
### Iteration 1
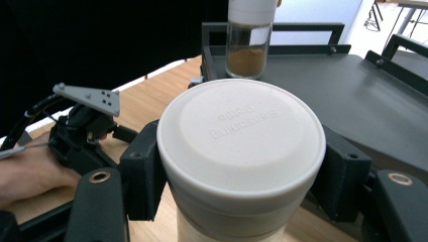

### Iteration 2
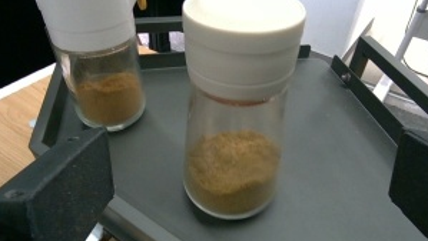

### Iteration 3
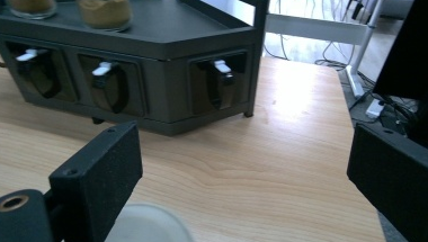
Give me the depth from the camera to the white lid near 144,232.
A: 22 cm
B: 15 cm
A

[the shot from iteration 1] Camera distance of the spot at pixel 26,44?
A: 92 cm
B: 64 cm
A

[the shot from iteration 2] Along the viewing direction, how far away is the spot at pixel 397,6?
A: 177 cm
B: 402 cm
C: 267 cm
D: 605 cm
C

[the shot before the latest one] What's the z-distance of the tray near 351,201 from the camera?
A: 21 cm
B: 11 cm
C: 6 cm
A

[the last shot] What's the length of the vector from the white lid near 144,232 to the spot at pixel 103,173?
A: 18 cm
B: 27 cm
A

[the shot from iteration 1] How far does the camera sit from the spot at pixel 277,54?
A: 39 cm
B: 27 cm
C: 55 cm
A

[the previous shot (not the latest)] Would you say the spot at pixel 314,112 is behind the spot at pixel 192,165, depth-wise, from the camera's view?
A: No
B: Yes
B

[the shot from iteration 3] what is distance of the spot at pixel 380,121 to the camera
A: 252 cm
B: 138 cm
B

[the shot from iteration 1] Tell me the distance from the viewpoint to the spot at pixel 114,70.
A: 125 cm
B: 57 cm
A

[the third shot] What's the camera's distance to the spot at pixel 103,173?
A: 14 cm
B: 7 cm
B

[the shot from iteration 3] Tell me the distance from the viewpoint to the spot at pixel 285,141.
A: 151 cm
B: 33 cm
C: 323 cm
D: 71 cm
B

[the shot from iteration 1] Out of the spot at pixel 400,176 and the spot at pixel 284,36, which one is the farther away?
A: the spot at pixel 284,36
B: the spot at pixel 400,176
A

